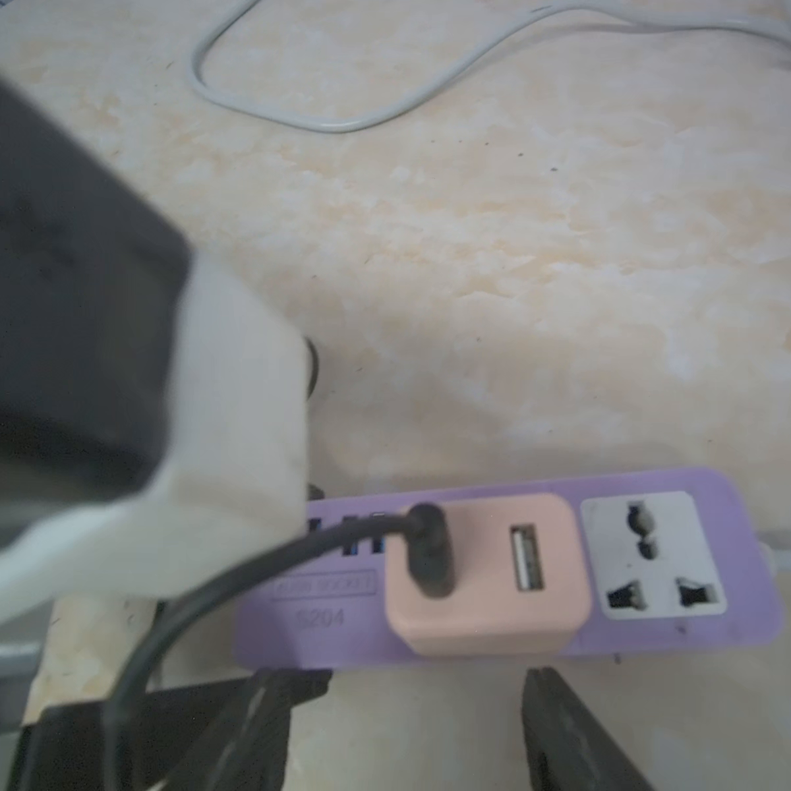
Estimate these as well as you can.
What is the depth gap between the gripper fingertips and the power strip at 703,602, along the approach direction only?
0.7 inches
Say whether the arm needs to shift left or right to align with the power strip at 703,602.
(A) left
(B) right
B
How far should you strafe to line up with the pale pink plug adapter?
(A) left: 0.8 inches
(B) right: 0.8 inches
B
